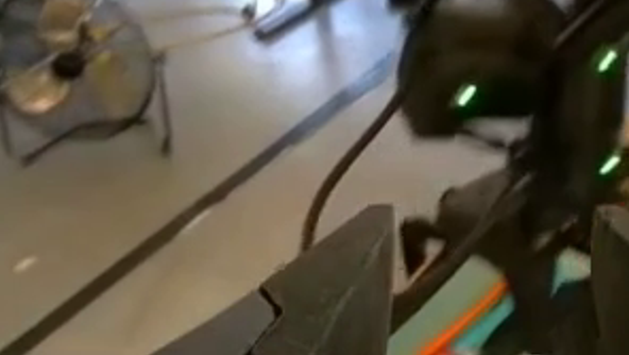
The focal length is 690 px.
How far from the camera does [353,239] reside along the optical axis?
9.1cm

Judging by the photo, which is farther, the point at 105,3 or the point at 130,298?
the point at 105,3

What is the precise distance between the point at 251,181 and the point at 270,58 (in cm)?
80.9

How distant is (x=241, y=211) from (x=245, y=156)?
0.916 feet

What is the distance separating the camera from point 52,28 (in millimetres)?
2369

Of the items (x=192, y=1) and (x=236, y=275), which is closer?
(x=236, y=275)

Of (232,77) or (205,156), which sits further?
(232,77)

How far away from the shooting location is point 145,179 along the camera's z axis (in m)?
2.375

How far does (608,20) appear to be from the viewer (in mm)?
329

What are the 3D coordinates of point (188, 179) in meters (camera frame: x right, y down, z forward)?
(-0.397, 0.000, 2.337)

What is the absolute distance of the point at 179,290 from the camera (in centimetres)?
195.3

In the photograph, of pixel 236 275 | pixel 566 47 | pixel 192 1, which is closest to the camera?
pixel 566 47

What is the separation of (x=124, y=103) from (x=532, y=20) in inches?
89.68

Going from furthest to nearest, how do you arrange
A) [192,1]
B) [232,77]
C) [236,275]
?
1. [192,1]
2. [232,77]
3. [236,275]

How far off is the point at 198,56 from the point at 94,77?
631 mm

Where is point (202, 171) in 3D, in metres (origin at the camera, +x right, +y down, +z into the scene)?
(-0.356, -0.027, 2.365)

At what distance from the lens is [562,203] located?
0.381 m

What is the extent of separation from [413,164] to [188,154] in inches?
30.90

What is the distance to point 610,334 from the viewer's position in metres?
0.093

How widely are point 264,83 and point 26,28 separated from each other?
832mm

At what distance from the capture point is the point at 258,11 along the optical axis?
3.233m

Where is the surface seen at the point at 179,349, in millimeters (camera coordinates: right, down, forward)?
(-12, 15, 66)

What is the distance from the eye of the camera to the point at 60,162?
2.537m
